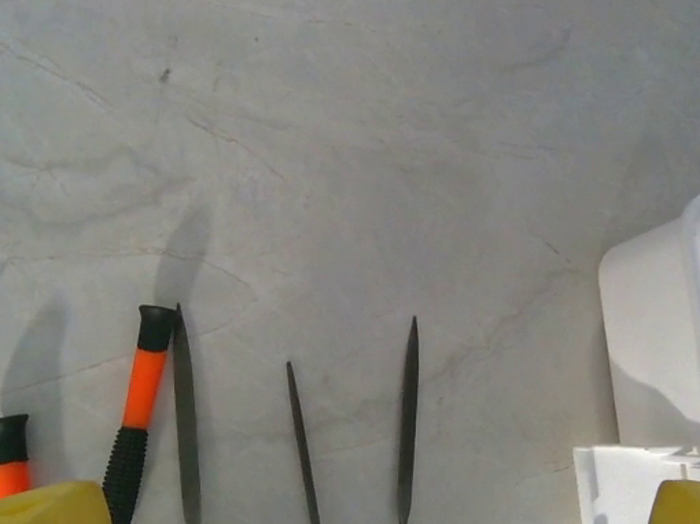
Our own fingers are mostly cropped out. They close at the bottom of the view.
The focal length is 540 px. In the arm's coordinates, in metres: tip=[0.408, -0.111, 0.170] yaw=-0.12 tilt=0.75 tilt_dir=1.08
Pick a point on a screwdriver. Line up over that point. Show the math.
Screwdriver: at (290, 371)
Going straight down, the gripper lands at: (268, 466)
Error right in the picture ≈ 0.008 m
Error up in the picture ≈ 0.040 m
Picture right, in the arm's axes = (cos(yaw), sin(yaw)) = (cos(-0.12), sin(-0.12)) = (0.993, -0.120)
Picture up, in the arm's axes = (-sin(yaw), cos(yaw)) = (0.120, 0.993)
Move = error right × picture right + error up × picture up = 0.008 × (0.993, -0.120) + 0.040 × (0.120, 0.993) = (0.013, 0.039) m
Target = tip + move = (0.408, -0.111) + (0.013, 0.039) = (0.421, -0.072) m
Distance to move = √(0.013² + 0.039²) = 0.041 m
Lined up before moving (within 0.02 m)? 0.041 ≥ 0.02, so no
